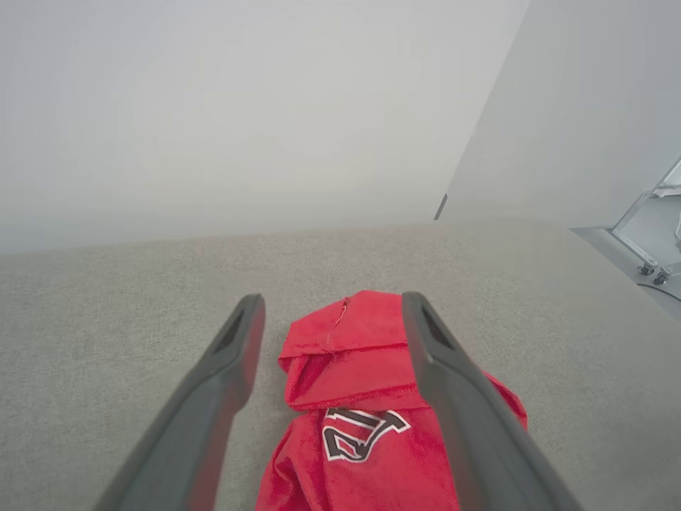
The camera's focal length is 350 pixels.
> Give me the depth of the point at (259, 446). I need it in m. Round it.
0.27
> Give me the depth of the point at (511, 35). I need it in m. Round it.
0.57
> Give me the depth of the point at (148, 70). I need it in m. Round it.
0.43
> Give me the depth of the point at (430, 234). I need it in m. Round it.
0.53
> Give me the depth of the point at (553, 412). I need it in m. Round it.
0.35
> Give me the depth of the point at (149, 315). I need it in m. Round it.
0.34
